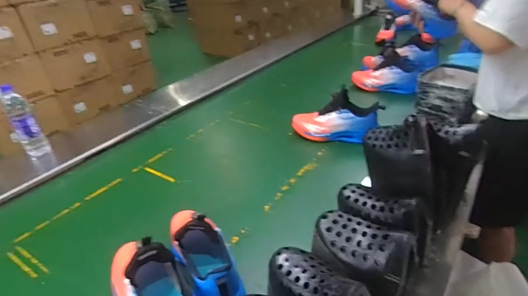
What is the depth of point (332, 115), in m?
1.032
